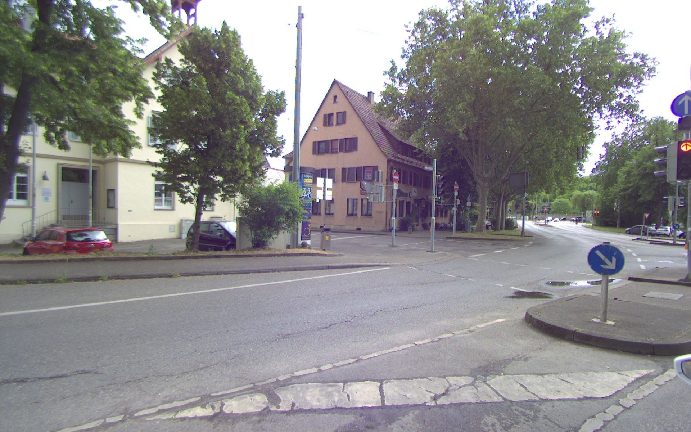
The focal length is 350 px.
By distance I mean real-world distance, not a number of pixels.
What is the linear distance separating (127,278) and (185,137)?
14.0 feet

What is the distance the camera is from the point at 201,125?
10.0 meters

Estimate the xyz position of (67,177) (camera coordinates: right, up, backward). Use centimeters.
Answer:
(-1839, 257, -2322)

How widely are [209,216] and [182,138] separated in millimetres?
15098

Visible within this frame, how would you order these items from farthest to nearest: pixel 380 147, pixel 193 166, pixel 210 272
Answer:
pixel 380 147
pixel 193 166
pixel 210 272

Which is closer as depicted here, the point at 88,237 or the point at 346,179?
the point at 88,237

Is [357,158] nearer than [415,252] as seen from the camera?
No

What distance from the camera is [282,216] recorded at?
1179 centimetres

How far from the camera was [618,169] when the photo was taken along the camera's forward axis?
62496 millimetres

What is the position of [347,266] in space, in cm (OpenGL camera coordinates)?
(-3, -131, -1007)

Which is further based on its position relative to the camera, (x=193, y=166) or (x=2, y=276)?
(x=193, y=166)

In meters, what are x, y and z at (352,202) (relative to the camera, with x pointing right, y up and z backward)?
(0.38, 1.47, -34.59)

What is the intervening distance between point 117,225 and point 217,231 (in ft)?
29.0

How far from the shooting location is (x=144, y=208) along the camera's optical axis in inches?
844

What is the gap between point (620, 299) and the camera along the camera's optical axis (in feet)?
19.8

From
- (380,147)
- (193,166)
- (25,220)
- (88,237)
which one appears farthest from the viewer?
(380,147)

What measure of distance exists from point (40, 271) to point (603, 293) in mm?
11604

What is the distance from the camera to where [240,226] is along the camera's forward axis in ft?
44.4

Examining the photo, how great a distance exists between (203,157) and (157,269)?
11.7 ft

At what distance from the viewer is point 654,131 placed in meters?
59.1

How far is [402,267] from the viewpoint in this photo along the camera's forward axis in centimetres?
1047

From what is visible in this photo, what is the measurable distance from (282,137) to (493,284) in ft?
25.4

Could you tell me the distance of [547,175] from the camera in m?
41.5
